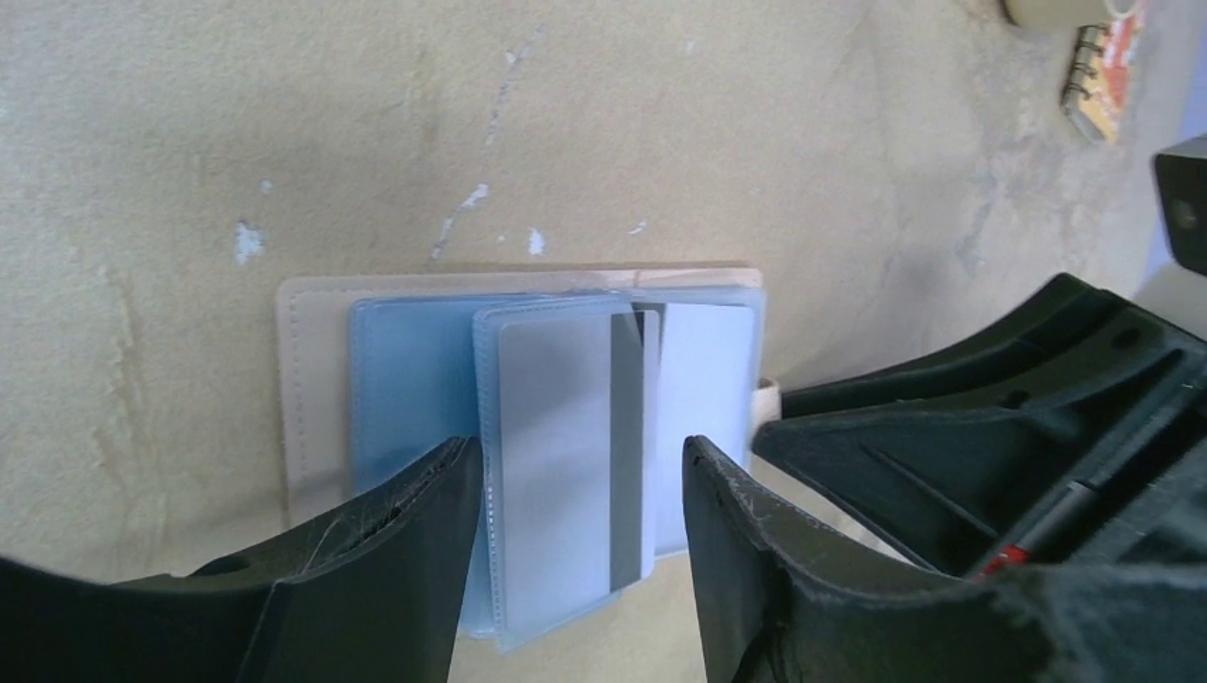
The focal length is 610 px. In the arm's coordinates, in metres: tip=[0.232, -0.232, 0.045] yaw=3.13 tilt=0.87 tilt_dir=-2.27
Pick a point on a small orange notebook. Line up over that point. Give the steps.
Small orange notebook: pixel (1099, 74)
Spot straight below the gripper: (542, 431)
Error right in the picture ≈ 0.385 m
Error up in the picture ≈ 0.144 m
Picture right, in the arm's axes = (cos(yaw), sin(yaw)) = (cos(3.13), sin(3.13)) = (-1.000, 0.012)
Picture up, in the arm's axes = (-sin(yaw), cos(yaw)) = (-0.012, -1.000)
Move = error right · picture right + error up · picture up = 0.385 · (-1.000, 0.012) + 0.144 · (-0.012, -1.000) = (-0.387, -0.139) m
Goal = tip + move = (0.232, -0.232) + (-0.387, -0.139) = (-0.155, -0.371) m
Length of the move = √((-0.387)² + (-0.139)²) = 0.411 m
Lined up before the move (within 0.02 m)? 0.411 ≥ 0.02, so no
